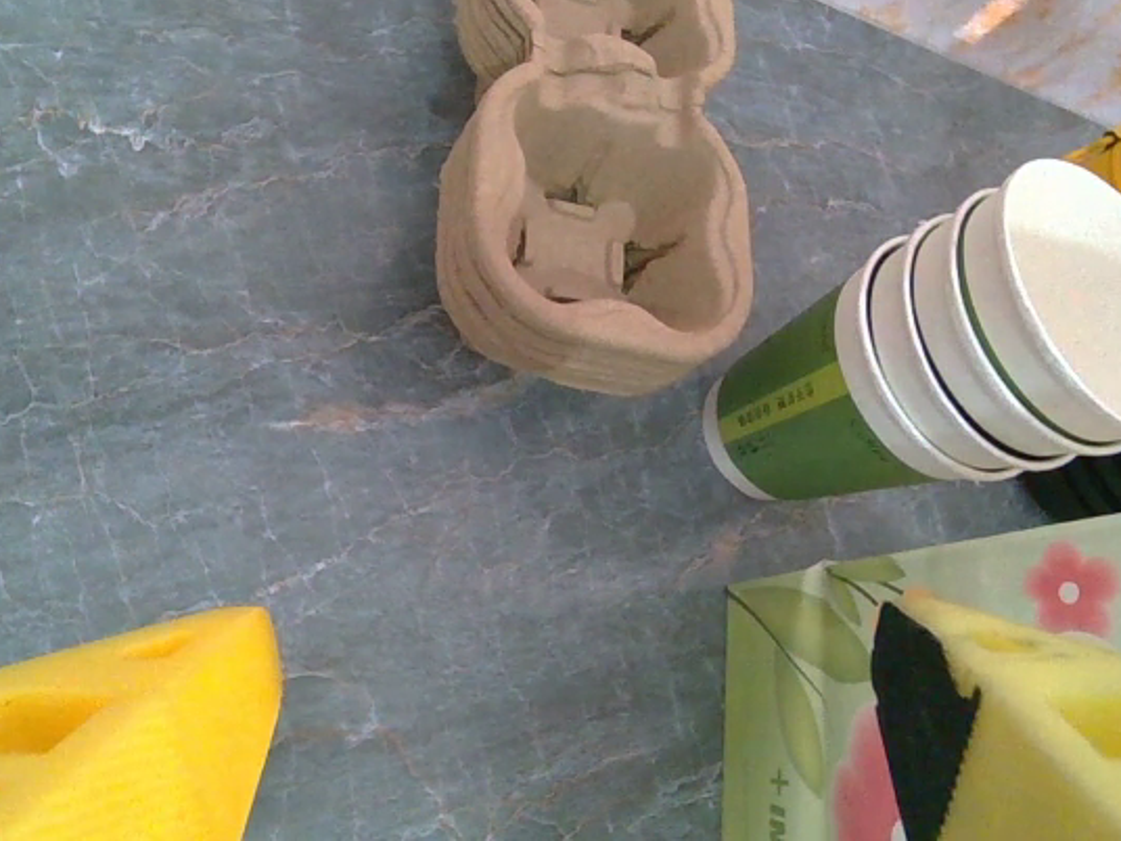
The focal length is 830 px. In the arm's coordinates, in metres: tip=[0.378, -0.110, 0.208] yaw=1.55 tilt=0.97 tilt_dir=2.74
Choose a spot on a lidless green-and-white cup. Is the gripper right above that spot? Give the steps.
Lidless green-and-white cup: at (806, 421)
Spot straight below the gripper: (276, 683)
Offset right in the image: about 0.158 m
Offset up in the image: about 0.086 m
Image right, in the arm's axes = (cos(yaw), sin(yaw)) = (cos(1.55), sin(1.55)) = (0.021, 1.000)
Image up, in the arm's axes = (-sin(yaw), cos(yaw)) = (-1.000, 0.021)
Move = offset right * image right + offset up * image up = 0.158 * (0.021, 1.000) + 0.086 * (-1.000, 0.021) = (-0.083, 0.160) m
Goal = tip + move = (0.378, -0.110) + (-0.083, 0.160) = (0.295, 0.050) m
Distance to move = sqrt((-0.083)^2 + 0.160^2) = 0.180 m
Lined up (within 0.02 m)? 0.180 >= 0.02, so no
